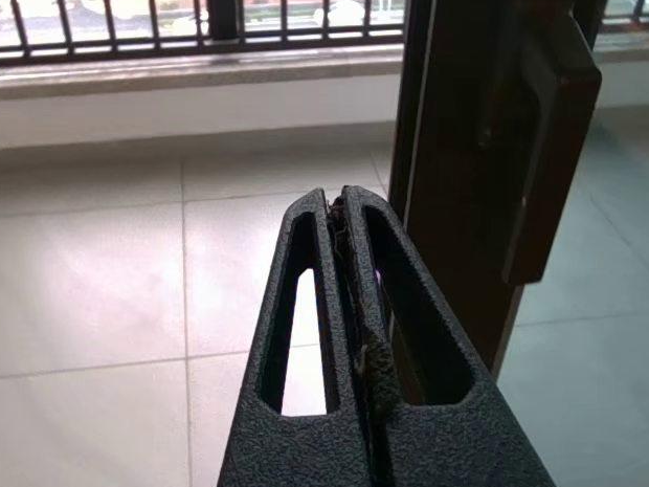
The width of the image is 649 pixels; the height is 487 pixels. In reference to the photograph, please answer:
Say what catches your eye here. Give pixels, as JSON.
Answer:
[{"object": "door handle", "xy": [546, 133]}]

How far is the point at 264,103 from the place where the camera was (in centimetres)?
210.5

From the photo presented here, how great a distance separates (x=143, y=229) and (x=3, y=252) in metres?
0.386

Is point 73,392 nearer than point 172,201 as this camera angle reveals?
Yes

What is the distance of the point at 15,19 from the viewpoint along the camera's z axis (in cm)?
194.0

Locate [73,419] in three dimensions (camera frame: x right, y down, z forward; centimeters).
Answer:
(-53.9, 37.5, 140.5)

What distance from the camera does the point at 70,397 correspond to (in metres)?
1.448

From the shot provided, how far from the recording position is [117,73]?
199.1 cm

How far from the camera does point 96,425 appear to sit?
1.394 m

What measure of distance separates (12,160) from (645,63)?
6.855ft

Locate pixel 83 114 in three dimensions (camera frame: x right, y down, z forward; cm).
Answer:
(-75.6, -40.1, 203.4)

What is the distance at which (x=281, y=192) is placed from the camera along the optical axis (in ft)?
6.679

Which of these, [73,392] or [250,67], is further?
[250,67]

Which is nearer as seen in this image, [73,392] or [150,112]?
[73,392]

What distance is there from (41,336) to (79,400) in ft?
0.754

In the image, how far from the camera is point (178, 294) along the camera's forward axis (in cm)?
169.7

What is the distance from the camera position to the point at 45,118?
2.025 m

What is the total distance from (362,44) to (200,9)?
52.5 centimetres
